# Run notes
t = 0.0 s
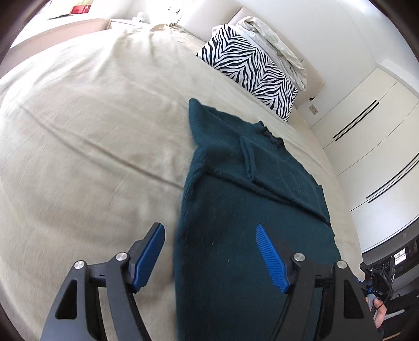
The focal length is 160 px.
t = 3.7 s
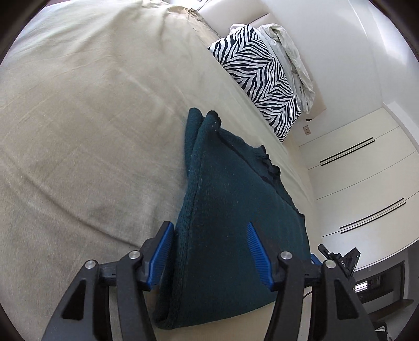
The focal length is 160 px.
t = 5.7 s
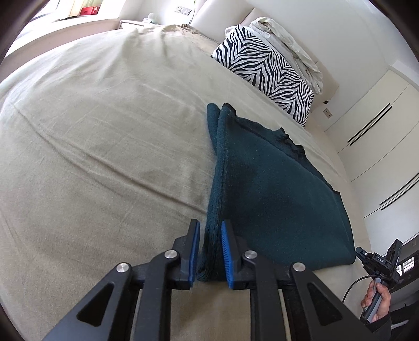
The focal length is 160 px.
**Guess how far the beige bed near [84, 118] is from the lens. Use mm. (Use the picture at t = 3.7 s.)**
91 millimetres

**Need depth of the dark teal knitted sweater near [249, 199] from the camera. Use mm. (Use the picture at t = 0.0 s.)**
230 millimetres

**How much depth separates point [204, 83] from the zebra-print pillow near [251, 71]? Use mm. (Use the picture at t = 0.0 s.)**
250 millimetres

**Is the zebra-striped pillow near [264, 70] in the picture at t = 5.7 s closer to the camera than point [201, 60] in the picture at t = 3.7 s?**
no

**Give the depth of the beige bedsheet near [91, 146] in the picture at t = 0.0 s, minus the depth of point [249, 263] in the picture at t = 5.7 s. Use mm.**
56 millimetres

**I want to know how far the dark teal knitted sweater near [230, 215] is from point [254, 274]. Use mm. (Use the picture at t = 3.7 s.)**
90 millimetres

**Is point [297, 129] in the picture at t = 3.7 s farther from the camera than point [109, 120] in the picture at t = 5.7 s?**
yes

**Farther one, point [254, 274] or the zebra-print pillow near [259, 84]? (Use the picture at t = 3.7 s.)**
the zebra-print pillow near [259, 84]

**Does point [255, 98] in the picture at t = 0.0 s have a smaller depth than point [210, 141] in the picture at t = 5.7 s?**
no

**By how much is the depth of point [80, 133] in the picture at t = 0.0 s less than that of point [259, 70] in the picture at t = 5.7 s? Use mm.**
466 millimetres

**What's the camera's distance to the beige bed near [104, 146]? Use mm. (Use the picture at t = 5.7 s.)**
122 millimetres

